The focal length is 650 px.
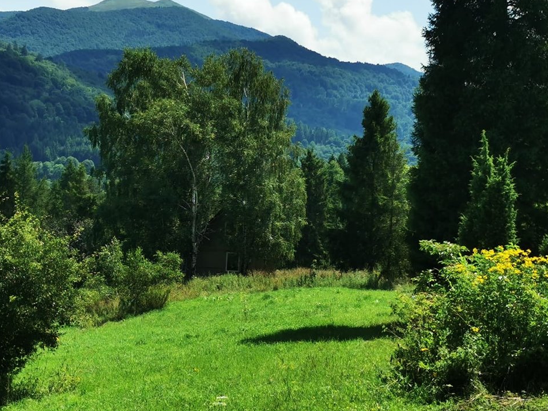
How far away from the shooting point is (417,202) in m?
16.6

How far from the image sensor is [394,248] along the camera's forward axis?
135 ft

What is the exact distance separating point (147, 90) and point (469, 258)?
3317 cm

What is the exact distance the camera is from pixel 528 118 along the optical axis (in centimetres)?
1532

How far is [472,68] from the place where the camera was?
16.1m

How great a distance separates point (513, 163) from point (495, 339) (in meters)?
6.45

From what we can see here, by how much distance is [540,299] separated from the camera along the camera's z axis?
25.7 feet

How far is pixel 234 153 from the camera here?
38061mm

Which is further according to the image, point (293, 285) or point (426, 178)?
point (293, 285)

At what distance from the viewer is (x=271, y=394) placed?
8.74 metres

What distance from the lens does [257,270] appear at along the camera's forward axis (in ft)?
132

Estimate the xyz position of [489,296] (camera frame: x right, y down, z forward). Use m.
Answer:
(2.66, 1.12, 8.16)

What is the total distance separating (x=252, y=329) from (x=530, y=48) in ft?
31.5

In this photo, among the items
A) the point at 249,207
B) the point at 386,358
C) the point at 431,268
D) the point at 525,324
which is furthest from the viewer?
the point at 249,207

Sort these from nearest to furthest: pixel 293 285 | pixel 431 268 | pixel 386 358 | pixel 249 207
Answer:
1. pixel 386 358
2. pixel 431 268
3. pixel 293 285
4. pixel 249 207

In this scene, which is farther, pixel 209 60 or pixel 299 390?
pixel 209 60

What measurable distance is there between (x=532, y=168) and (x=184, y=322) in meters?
11.4

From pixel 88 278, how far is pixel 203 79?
26456mm

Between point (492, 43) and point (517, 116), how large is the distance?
187cm

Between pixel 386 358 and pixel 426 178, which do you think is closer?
pixel 386 358

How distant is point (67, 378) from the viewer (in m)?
12.2

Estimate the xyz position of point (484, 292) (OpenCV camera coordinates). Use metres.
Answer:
(2.62, 1.09, 8.24)

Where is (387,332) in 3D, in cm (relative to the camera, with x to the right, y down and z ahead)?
(240, 269, 1391)
